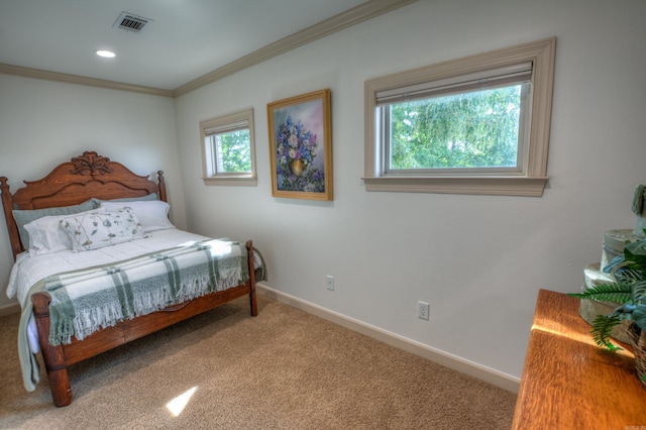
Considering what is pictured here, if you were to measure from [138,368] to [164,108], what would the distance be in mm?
3044

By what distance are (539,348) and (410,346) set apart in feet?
4.20

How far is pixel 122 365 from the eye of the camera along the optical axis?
2129mm

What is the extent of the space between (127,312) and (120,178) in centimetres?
212

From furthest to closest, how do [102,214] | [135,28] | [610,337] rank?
[102,214] > [135,28] > [610,337]

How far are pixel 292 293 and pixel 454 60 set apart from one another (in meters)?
2.26

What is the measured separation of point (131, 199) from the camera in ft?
11.6

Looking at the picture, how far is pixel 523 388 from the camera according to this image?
83 cm

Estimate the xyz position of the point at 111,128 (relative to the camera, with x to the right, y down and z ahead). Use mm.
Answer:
(-2358, -962, 3475)

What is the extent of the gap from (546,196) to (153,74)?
141 inches

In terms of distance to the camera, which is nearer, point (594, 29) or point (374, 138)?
point (594, 29)

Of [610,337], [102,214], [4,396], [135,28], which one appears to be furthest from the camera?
[102,214]

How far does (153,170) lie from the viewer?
386cm

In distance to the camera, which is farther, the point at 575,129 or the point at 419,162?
the point at 419,162

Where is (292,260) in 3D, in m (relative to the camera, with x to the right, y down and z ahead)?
(-0.29, 0.43, 2.89)

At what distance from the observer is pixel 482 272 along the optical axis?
180 centimetres

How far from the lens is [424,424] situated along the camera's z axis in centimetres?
158

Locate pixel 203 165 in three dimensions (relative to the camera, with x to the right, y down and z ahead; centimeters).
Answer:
(-141, -59, 367)

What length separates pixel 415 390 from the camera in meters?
1.82

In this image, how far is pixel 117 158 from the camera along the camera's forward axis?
3.55 metres

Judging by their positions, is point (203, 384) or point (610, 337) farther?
point (203, 384)

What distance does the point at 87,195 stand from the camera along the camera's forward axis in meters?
3.29

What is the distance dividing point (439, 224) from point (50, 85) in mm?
3819
